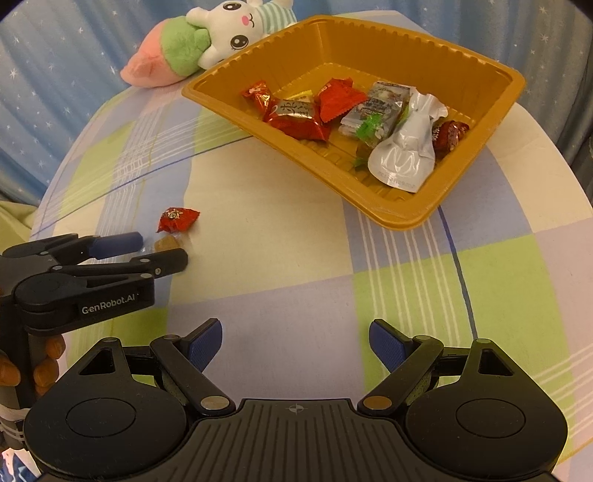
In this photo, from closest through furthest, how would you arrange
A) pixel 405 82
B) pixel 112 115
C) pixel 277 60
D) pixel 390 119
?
pixel 390 119, pixel 405 82, pixel 277 60, pixel 112 115

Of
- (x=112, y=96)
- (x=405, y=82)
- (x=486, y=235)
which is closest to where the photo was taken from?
(x=486, y=235)

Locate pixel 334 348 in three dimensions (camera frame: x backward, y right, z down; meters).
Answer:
(-0.164, 0.024, 0.057)

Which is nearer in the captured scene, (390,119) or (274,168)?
(390,119)

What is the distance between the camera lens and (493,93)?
0.17 meters

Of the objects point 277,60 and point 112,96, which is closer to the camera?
point 277,60

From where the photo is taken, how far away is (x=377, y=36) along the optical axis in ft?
0.74

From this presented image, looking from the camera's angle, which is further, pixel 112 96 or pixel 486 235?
pixel 112 96

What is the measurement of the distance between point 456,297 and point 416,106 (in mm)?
165

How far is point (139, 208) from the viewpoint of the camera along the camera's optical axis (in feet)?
0.90

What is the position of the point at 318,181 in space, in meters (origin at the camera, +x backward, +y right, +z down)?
(-0.224, 0.019, -0.063)

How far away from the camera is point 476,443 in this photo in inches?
1.48

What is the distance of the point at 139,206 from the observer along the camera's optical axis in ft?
0.90

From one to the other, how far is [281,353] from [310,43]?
0.35 m

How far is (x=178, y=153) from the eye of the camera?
29.7 cm

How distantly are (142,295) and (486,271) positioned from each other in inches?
8.79

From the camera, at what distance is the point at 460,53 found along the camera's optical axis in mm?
170

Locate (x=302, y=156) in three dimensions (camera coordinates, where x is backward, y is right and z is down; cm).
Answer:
(-15.1, 0.4, -5.7)

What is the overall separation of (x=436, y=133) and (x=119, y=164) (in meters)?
0.41

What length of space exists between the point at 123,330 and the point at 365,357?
8.04 inches

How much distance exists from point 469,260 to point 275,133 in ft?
0.51

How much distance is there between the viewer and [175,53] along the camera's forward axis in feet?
1.10

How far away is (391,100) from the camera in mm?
213
